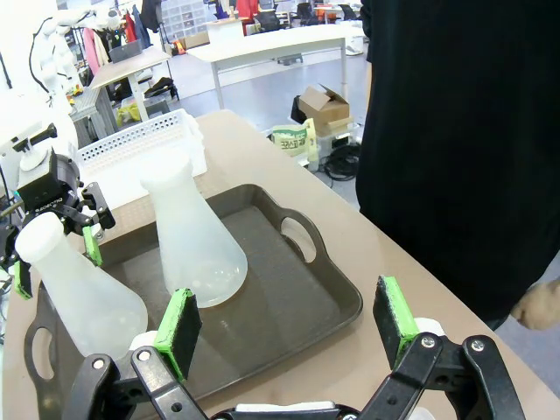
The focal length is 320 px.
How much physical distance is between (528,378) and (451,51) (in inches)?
13.72

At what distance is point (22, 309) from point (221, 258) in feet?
1.226

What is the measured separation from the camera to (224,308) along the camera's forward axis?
1.159 ft

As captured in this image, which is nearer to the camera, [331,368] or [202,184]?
[331,368]

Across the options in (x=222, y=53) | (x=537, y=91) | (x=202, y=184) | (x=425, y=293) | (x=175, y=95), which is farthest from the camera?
(x=175, y=95)

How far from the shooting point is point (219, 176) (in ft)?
1.889

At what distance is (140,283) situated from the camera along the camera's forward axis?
397mm

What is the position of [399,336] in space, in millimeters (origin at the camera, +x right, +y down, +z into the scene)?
(40, 40, 97)

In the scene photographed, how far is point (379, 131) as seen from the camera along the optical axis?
1.324ft

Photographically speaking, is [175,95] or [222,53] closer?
[222,53]

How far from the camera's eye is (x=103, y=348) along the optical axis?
28.3 cm

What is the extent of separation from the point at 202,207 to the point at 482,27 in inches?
13.18

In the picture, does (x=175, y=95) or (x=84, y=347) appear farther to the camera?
(x=175, y=95)

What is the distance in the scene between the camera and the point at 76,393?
0.070 metres

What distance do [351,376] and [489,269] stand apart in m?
0.219

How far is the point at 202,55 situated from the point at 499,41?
1.826 metres

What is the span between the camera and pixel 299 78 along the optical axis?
3.770 m

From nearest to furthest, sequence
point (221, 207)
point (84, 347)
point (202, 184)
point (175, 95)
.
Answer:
point (84, 347)
point (221, 207)
point (202, 184)
point (175, 95)

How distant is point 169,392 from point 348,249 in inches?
13.59

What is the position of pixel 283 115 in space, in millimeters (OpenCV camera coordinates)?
(24, -960, 2876)

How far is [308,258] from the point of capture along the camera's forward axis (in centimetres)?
38.9

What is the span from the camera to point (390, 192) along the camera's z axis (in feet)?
1.385

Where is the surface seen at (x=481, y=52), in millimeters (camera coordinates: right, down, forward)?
(194, -161, 235)
